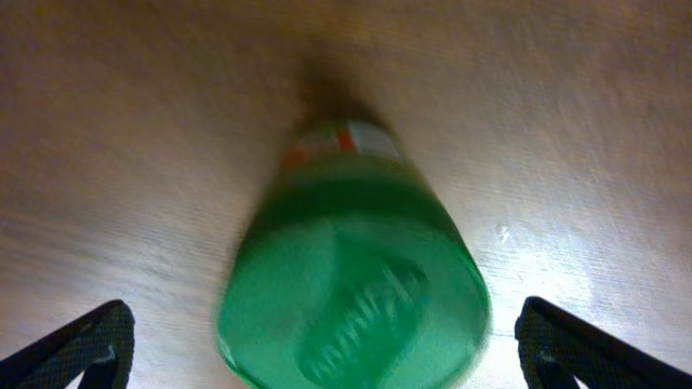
What is the depth value of point (x=28, y=192)?
A. 153 millimeters B. 23 millimeters C. 81 millimeters D. 43 millimeters
A
Which has more distance from the camera: point (x=315, y=111) or point (x=540, y=333)?
A. point (x=540, y=333) B. point (x=315, y=111)
B
Is point (x=321, y=202) farther from the camera than point (x=93, y=128)?
A. Yes B. No
B
If I'm looking through this camera, how far away is point (x=536, y=335)?
A. 88 millimeters B. 42 millimeters C. 21 millimeters D. 181 millimeters
A
How far from point (x=540, y=333) is point (x=120, y=161)?
A. 319 millimeters B. 164 millimeters
B
